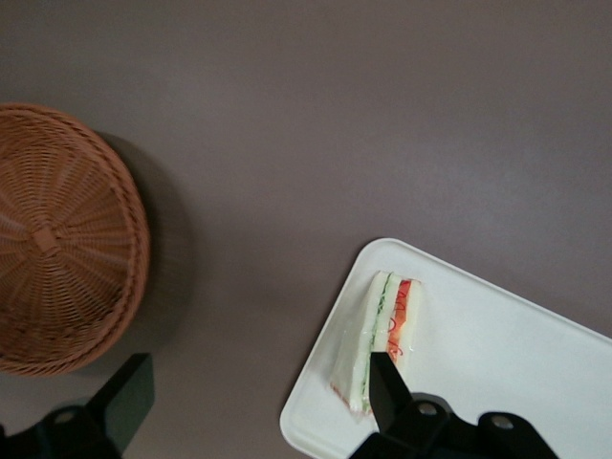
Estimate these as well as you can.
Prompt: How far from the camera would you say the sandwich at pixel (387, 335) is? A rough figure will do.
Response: 376 mm

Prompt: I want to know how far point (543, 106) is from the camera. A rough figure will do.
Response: 371 mm

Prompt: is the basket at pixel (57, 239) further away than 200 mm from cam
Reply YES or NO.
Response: YES

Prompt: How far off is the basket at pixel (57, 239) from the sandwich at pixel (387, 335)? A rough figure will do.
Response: 389 mm

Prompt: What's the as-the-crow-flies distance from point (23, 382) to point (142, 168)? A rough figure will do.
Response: 315 mm

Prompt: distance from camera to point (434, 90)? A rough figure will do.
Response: 382 mm

